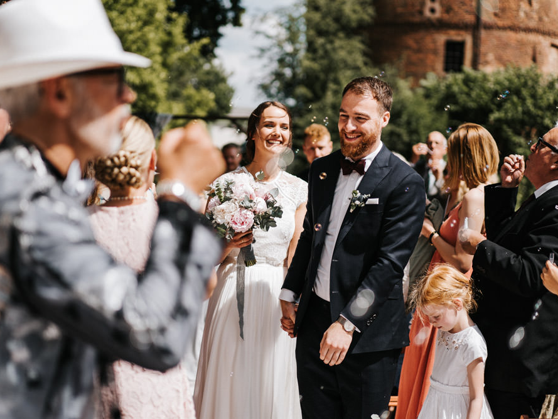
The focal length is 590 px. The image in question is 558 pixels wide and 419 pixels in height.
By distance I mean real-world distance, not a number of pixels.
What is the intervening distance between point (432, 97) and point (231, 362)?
2874 centimetres

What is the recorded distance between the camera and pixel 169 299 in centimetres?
131

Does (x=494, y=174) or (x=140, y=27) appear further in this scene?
(x=140, y=27)

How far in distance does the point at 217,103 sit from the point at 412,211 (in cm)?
4638

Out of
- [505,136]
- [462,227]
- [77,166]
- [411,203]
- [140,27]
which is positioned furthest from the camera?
[505,136]

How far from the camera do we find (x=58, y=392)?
1.41 meters

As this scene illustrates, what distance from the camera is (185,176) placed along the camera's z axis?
151cm

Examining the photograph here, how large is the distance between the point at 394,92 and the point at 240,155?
2263 cm

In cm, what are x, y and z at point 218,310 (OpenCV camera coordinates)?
(-46, 75, 440)

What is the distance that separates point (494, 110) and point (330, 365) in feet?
85.4

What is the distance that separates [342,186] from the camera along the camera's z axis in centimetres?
362

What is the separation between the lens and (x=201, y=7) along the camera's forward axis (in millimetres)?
26014

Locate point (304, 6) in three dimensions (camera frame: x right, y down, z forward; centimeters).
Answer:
(139, -1125, 3249)

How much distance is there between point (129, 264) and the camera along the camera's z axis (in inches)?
91.6

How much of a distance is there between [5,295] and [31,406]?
0.90ft

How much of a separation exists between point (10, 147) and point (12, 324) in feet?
1.35

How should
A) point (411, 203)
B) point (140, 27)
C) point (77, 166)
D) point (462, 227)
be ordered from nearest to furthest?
point (77, 166), point (411, 203), point (462, 227), point (140, 27)

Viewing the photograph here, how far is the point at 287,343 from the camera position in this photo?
4.40 meters

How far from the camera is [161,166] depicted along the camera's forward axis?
1530 millimetres

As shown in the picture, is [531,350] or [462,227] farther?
[462,227]

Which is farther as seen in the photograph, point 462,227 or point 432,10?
point 432,10

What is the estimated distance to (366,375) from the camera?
3.39 m

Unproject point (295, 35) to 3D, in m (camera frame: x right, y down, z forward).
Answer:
(0.93, -9.52, 32.05)
